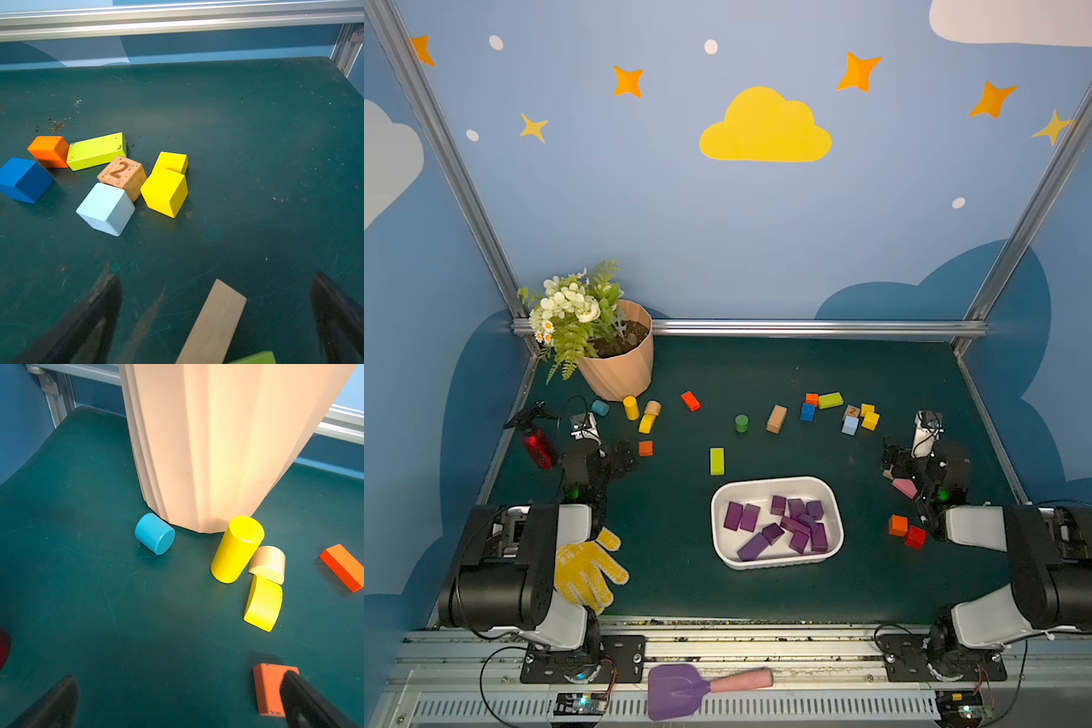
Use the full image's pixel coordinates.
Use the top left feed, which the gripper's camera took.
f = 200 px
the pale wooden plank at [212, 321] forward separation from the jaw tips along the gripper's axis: 17 millimetres
